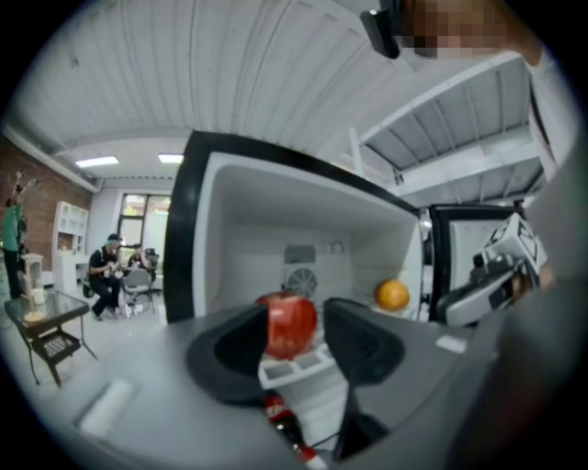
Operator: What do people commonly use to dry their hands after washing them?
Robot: A towel
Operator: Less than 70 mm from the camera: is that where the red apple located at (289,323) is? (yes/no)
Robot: no
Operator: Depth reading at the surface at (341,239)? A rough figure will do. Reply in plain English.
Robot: 402 mm or so.
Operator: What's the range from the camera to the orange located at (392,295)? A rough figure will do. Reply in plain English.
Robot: About 214 mm from the camera.
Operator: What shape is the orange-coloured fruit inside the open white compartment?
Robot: It is round, like a ball.
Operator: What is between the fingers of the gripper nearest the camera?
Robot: A red apple
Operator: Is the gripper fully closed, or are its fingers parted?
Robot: Its fingers are parted
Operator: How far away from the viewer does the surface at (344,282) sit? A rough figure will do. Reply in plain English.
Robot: Depth: 391 mm.
